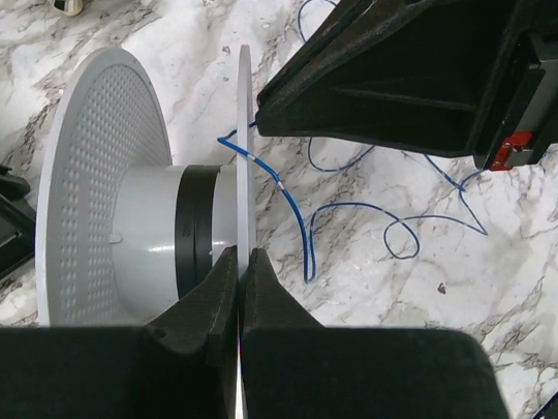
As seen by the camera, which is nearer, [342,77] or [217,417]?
[217,417]

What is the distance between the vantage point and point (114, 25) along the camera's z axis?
1.078ft

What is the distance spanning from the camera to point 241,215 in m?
0.130

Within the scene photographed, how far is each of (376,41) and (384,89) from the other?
0.077 ft

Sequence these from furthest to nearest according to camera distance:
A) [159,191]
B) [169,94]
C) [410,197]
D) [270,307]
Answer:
[410,197] > [169,94] > [159,191] > [270,307]

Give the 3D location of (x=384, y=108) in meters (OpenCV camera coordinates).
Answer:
(0.039, -0.038, 0.151)

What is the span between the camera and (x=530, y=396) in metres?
0.364

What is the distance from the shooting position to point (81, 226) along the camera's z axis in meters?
0.145

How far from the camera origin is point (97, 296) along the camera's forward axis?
15.4 cm

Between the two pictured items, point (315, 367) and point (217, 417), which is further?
point (217, 417)

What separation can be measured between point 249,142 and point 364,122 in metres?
0.045

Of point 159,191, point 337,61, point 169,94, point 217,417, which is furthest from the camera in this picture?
point 169,94

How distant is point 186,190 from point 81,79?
61 millimetres

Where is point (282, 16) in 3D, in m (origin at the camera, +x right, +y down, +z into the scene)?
(0.003, -0.168, 0.350)

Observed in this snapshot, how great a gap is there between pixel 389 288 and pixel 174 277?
0.230m

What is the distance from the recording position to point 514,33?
10.6 centimetres

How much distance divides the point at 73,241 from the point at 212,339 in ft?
0.306

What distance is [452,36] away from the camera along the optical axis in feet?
0.403

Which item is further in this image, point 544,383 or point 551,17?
point 544,383

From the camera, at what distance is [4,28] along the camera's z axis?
31.6 cm

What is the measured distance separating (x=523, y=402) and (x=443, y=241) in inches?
6.27

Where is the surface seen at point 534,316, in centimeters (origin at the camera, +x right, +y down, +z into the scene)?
(22.9, 9.6, 36.9)

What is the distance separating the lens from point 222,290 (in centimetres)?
10.1
